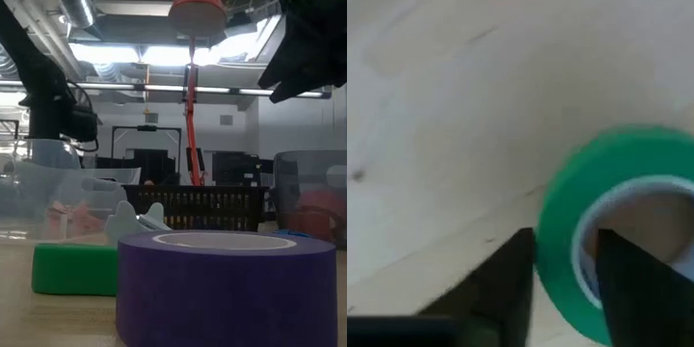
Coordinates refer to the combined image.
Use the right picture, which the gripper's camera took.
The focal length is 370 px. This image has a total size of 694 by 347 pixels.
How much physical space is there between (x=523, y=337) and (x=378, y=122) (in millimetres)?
76

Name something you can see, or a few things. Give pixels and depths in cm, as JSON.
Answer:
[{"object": "green tape roll", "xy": [657, 239], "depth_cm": 11.6}]

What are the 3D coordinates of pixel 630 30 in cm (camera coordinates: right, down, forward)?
(3.0, -3.9, 10.2)

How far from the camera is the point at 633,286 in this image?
0.07m

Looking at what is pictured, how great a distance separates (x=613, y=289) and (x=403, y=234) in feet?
0.23

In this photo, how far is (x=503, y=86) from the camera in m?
0.11

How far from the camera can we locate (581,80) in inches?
4.17

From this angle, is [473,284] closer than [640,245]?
Yes

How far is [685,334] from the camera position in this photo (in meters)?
0.06

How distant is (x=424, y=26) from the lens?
0.11 m

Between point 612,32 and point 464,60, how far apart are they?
0.04 metres

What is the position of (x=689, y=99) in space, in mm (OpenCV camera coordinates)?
(48, -21, 105)

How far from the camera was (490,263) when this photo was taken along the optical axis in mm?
80

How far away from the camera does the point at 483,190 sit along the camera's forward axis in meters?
0.12

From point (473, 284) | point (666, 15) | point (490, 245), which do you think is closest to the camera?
point (473, 284)

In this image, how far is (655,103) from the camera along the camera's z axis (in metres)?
0.11
